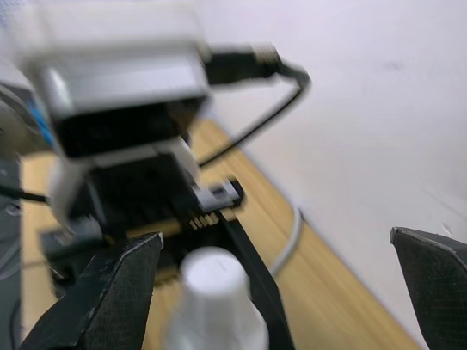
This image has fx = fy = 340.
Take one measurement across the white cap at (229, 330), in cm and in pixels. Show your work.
Real span ≈ 2.7 cm
Endpoints: (168, 330), (267, 330)
Apparent span = 267 - 168 = 99 px
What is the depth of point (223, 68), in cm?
11.8
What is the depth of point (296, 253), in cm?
37.7
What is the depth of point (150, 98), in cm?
8.7
